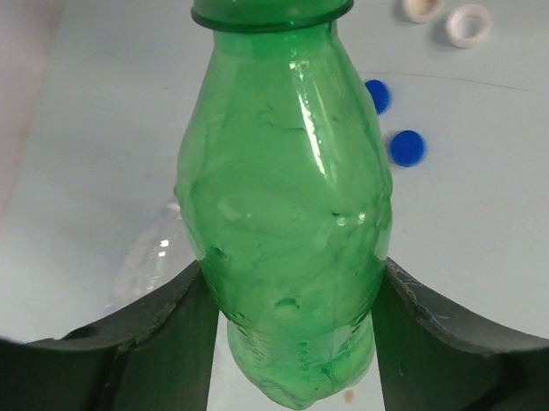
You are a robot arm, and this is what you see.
Toward the white bottle cap at (467, 21) in the image: is the blue cap at (408, 148) moved up or down?
up
Going by the photo, to move the green bottle to where the blue cap at (408, 148) is, would you go right or left?
right
To get the green bottle over to the white bottle cap at (467, 21), would it have to go right or left in the image?
right
is the blue cap at (408, 148) more than 58 millimeters across
Return a boolean.
False
In the image, does the green bottle appear up or down from the white bottle cap at (467, 21)?
down
Is the green bottle at a smaller or larger distance from the camera than the blue cap at (408, 148)? Say closer or farther.
closer
